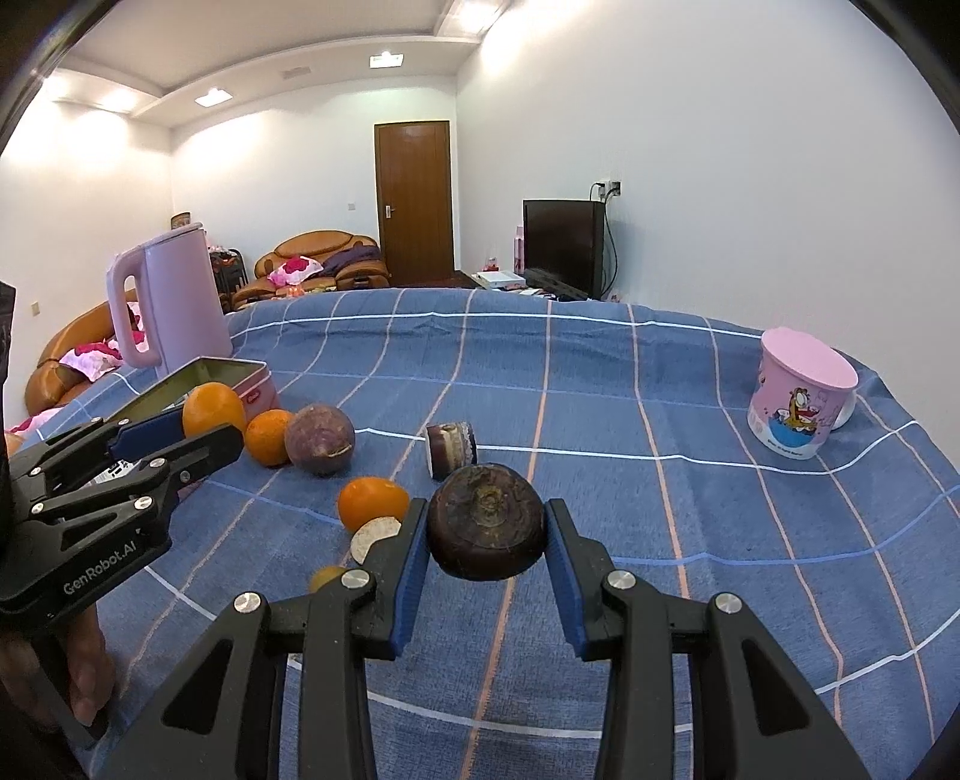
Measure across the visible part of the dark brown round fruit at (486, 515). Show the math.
Physical span ~ 3.7 cm
Edge pixels: (486, 463), (486, 581)
Span in pixels = 581 - 463 = 118 px
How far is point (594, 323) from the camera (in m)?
0.35
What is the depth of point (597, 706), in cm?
10.8
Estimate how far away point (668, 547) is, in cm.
17.4
